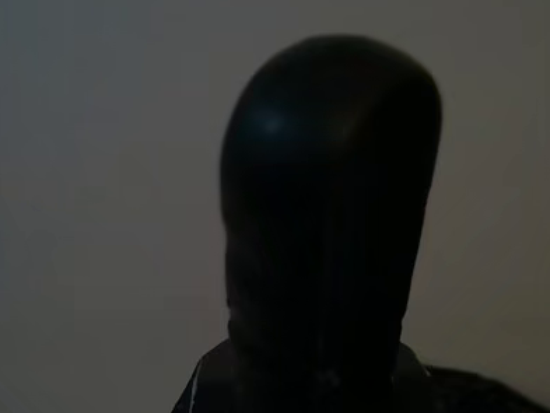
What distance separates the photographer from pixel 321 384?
0.216 feet

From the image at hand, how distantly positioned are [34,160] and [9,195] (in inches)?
1.41

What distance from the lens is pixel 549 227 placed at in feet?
1.139

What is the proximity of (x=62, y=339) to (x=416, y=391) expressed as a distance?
40.9 centimetres

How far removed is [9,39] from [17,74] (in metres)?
0.019

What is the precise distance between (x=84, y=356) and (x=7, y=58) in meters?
0.243

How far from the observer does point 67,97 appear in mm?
313

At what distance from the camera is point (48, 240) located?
373mm

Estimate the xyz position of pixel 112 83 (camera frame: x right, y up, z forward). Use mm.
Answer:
(-89, 66, 307)

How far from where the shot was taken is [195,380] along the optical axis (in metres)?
0.078

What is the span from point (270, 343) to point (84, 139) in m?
0.290

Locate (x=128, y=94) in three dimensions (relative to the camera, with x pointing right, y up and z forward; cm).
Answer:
(-8.1, 6.1, 31.0)

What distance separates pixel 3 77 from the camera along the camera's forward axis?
309 mm

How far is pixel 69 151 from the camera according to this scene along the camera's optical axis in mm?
333

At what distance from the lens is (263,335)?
66 millimetres

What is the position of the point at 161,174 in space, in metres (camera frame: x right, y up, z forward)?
(-0.069, 0.019, 0.338)

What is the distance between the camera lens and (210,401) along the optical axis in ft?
0.239

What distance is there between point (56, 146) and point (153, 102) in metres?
0.068
